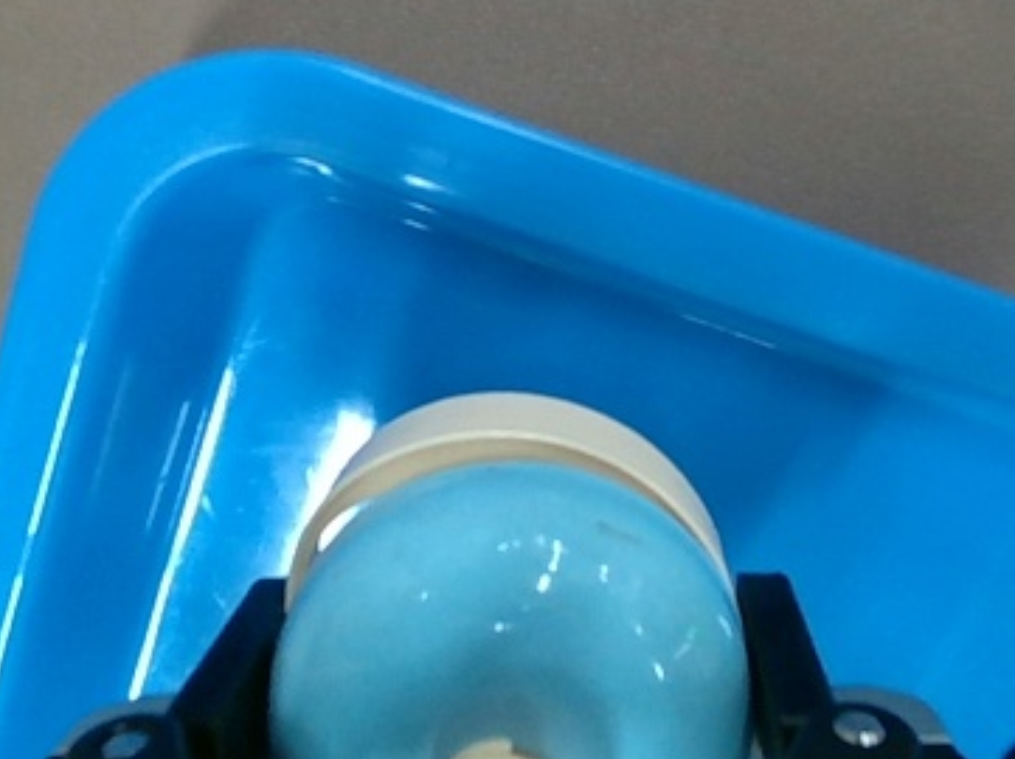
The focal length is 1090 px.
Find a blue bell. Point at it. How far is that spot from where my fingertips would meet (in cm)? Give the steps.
Where the fingertips would meet: pixel (519, 619), depth ≈ 16.4 cm
Blue bell: pixel (504, 653), depth ≈ 11.2 cm
Forward = object depth - fingertip depth = 11.2 - 16.4 = -5.2 cm
Right of the fingertips ≈ 0.2 cm
Down from the fingertips ≈ -1.5 cm
Straight-line distance = √(forward² + right² + down²) = √((-5.2)² + 0.2² + (-1.5)²) = 5.4 cm
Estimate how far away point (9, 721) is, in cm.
16.6
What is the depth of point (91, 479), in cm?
16.1
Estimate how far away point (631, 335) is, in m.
0.177
